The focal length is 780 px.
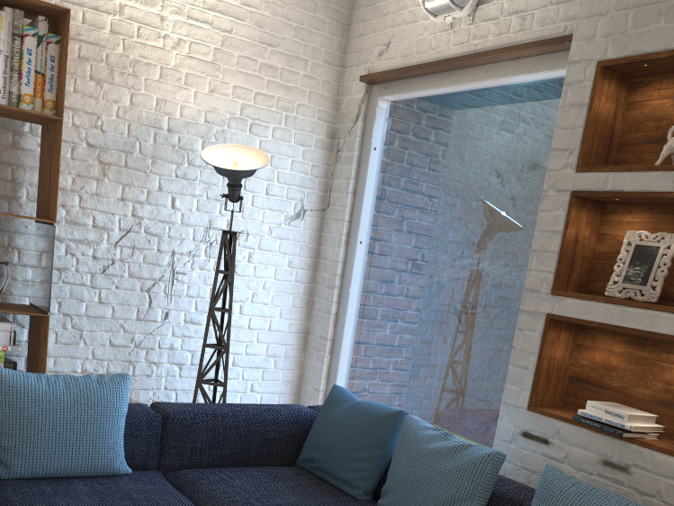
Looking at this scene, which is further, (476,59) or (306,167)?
(306,167)

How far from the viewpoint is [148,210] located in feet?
13.5

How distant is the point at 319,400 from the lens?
449cm

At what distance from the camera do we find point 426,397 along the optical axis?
386cm

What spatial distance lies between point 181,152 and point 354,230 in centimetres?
101

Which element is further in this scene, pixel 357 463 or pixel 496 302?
pixel 496 302

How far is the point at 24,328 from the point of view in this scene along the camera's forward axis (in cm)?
381

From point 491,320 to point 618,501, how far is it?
145 cm

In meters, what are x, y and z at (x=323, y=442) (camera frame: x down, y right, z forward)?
(0.80, -0.06, 3.27)

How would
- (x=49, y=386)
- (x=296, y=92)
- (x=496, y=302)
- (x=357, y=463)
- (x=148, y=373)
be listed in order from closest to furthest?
(x=49, y=386)
(x=357, y=463)
(x=496, y=302)
(x=148, y=373)
(x=296, y=92)

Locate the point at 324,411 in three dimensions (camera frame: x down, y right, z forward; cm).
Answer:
(69, -6, 341)

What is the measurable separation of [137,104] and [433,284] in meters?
1.69

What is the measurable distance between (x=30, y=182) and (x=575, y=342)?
2.56 m

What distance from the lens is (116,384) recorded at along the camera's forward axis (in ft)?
9.65

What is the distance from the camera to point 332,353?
4.49 metres

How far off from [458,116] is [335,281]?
111 centimetres

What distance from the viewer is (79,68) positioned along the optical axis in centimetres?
392

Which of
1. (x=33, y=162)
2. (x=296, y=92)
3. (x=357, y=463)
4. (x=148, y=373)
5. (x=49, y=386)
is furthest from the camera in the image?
(x=296, y=92)

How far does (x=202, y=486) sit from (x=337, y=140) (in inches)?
92.2

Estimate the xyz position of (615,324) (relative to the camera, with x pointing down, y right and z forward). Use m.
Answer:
(0.24, 0.95, 2.69)

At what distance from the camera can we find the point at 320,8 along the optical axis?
4.60 meters

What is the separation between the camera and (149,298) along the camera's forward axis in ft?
13.6
